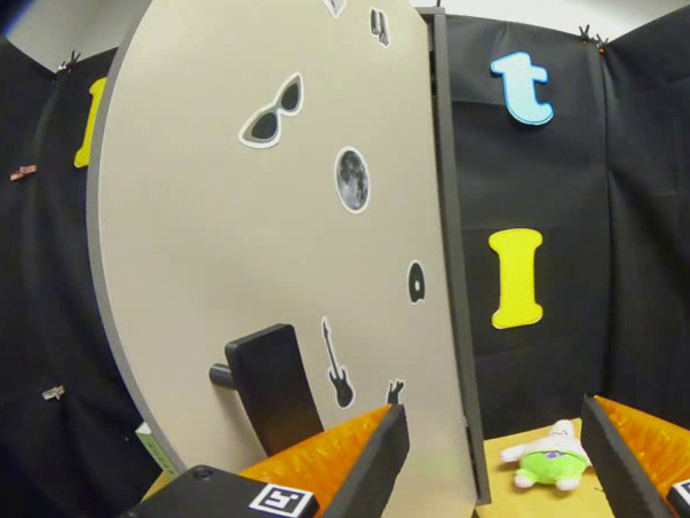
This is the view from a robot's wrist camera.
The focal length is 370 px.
Input: Which sits in front relative to the camera, the surface at (616, 358) or the surface at (653, 222)?
Output: the surface at (653, 222)
Input: Now determine: the surface at (580, 70) or the surface at (653, 299), which is farther from the camera?
Output: the surface at (580, 70)
Input: How far does the camera sit from the surface at (621, 72)?
Output: 76.3 centimetres
Input: Estimate the camera's range to the surface at (608, 55).
Output: 80.8 centimetres
Input: the camera and the surface at (664, 387) less than 30 centimetres apart?
Output: no
